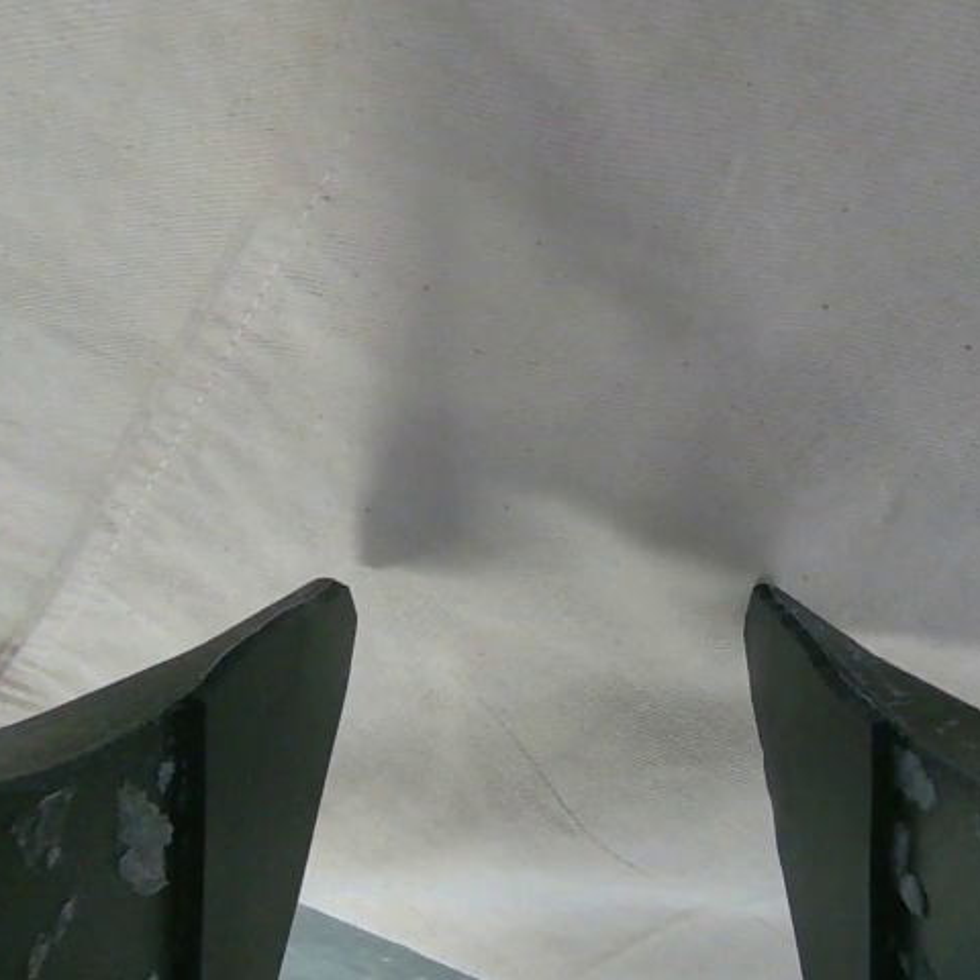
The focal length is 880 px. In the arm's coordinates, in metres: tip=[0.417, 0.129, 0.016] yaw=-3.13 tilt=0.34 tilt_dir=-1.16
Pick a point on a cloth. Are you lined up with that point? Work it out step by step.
Cloth: pixel (544, 315)
Going straight down, the gripper lands at: (551, 578)
Offset right in the image ≈ 0.000 m
Offset up in the image ≈ 0.049 m
Image right, in the arm's axes = (cos(yaw), sin(yaw)) = (cos(-3.13), sin(-3.13)) = (-1.000, -0.012)
Image up, in the arm's axes = (-sin(yaw), cos(yaw)) = (0.012, -1.000)
Move = offset right × image right + offset up × image up = 0.000 × (-1.000, -0.012) + 0.049 × (0.012, -1.000) = (0.001, -0.049) m
Target = tip + move = (0.417, 0.129) + (0.001, -0.049) = (0.418, 0.080) m
Length of the move = √(0.001² + (-0.049)²) = 0.049 m
Lined up (within 0.02 m)? 0.049 ≥ 0.02, so no
